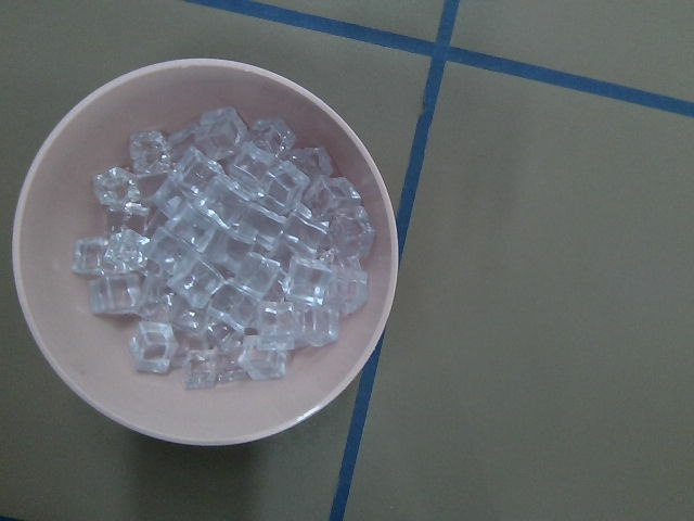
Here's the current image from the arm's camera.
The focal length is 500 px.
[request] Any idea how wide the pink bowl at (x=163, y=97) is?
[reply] 0.199 meters
